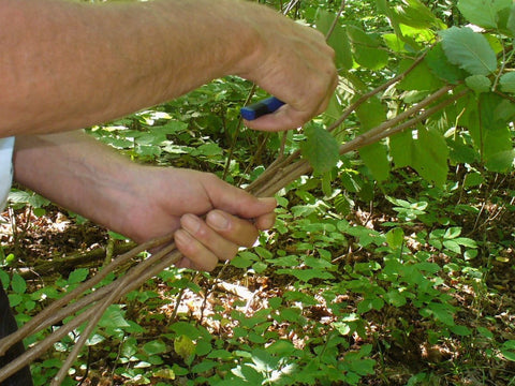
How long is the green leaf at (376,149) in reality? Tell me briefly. Lengthwise, the green leaf at (376,149) comes in at around 8.5 centimeters.
